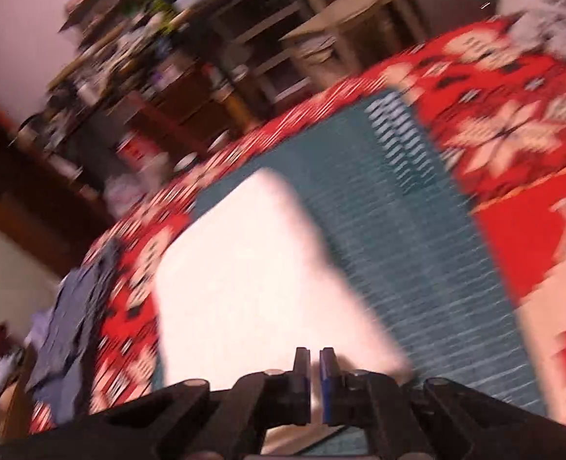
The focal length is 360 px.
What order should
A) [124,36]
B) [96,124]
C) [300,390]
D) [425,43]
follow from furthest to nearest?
1. [96,124]
2. [124,36]
3. [425,43]
4. [300,390]

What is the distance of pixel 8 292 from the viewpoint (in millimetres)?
1424

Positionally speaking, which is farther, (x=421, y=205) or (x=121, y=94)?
(x=121, y=94)

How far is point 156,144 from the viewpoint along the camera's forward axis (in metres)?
2.02

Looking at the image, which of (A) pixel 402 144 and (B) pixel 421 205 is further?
(A) pixel 402 144

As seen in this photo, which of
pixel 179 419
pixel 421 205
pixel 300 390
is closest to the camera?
pixel 179 419

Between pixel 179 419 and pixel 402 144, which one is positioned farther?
pixel 402 144

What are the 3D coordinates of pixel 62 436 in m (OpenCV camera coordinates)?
(-0.043, 0.037, 0.051)

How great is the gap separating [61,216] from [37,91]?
3.252ft

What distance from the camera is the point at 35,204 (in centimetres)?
241.9

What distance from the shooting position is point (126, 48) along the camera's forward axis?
165.8 cm

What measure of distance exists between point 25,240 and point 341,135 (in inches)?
75.70

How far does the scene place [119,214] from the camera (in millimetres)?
2183

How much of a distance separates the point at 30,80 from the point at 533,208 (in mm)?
2753

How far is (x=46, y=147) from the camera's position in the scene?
1.87 metres

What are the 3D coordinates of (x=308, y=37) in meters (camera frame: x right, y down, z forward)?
(0.077, -0.675, 1.135)

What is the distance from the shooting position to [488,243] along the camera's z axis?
195 millimetres

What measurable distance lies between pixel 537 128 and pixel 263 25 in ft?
6.16

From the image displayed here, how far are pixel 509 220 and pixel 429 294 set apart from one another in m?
0.07

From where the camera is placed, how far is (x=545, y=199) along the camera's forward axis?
0.19 m

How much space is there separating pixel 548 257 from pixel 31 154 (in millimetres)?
2435

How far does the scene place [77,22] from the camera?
5.670ft

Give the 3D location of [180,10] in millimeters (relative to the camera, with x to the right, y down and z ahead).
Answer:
(-485, -1021, 1406)
